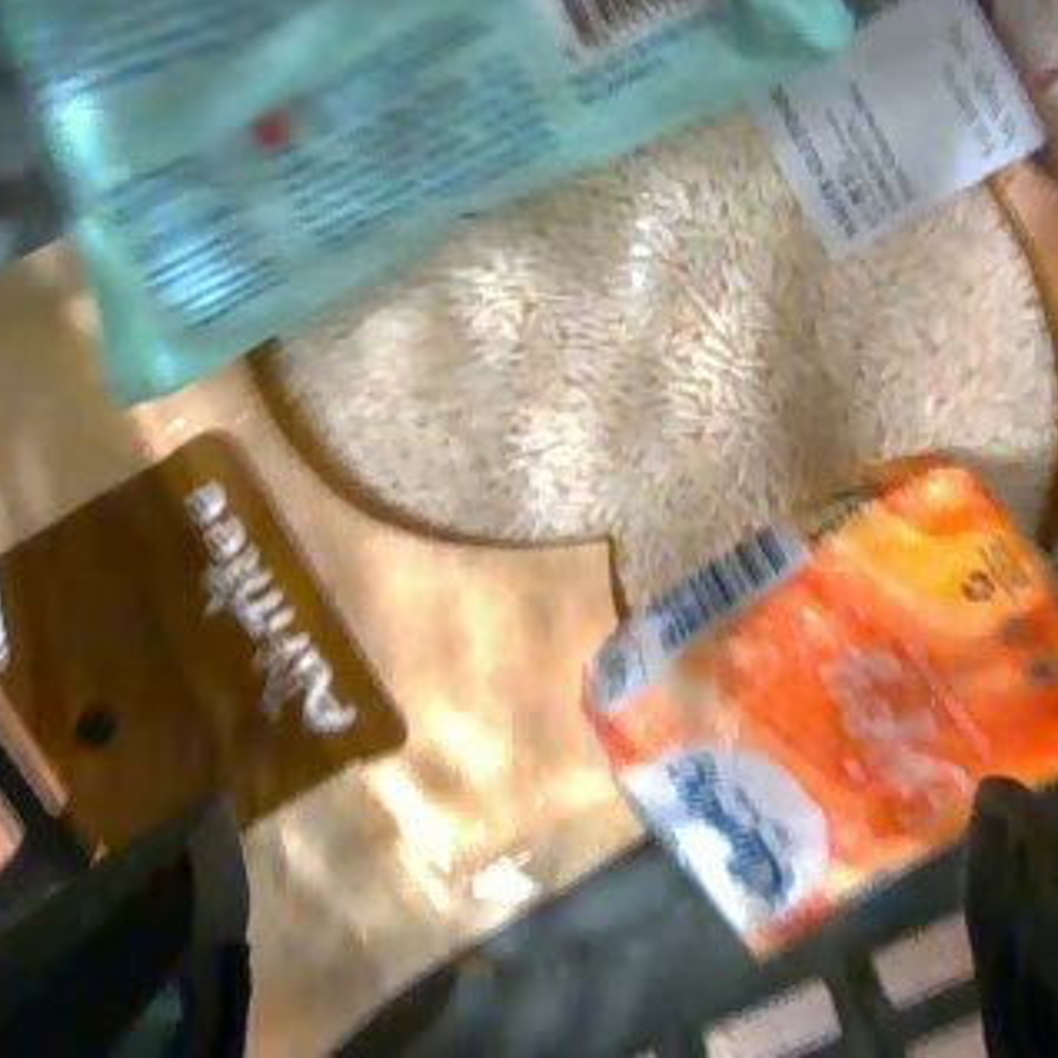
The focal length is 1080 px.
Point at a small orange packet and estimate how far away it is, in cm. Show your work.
Location: (863, 670)
Endpoints: (756, 534), (937, 848)
Span in pixels = sqrt((937 - 756)^2 + (848 - 534)^2) = 362 px
True span ≈ 5.5 cm
Distance from the camera = focal length * true span / span in pixels = 1080 * 5.5 / 362 = 16.4 cm
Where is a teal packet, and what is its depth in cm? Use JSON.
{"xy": [480, 21], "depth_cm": 15.2}
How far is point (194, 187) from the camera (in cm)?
16.1
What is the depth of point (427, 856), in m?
0.209
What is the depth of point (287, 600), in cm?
19.9
